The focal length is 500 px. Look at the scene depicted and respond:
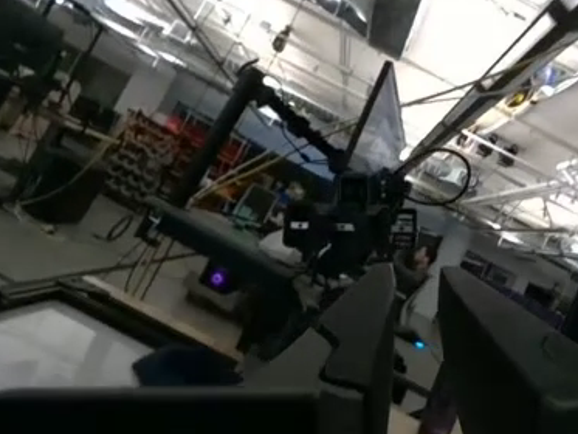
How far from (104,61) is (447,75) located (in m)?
3.075

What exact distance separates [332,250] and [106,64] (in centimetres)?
468.0

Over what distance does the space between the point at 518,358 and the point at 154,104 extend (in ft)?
16.685

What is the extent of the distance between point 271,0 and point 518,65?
2.704 meters

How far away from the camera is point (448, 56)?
373.9 centimetres

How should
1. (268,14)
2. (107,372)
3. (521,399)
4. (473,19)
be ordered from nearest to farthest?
1. (521,399)
2. (107,372)
3. (473,19)
4. (268,14)

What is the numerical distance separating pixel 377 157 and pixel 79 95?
13.861 feet

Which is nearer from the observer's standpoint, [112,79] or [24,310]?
[24,310]

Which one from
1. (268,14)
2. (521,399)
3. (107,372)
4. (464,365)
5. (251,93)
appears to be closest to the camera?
(521,399)

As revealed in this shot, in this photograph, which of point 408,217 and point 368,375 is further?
point 408,217

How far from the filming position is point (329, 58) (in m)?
4.770

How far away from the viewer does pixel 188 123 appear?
483.2 centimetres

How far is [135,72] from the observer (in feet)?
16.065

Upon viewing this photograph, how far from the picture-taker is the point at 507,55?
8.246 feet

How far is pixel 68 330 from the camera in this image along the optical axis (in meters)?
0.702

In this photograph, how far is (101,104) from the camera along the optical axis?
4.749m

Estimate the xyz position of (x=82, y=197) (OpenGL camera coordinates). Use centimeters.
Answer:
(-153.3, 15.2, -409.9)

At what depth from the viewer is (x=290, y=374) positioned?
62mm

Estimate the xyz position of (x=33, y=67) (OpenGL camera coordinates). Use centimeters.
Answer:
(-178.0, 106.3, -383.4)

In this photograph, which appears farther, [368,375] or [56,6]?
[56,6]

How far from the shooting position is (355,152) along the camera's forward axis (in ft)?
3.342

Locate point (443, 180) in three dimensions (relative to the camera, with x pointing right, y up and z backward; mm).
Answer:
(1516, 354, -4740)

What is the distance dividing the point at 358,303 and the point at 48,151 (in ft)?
13.889
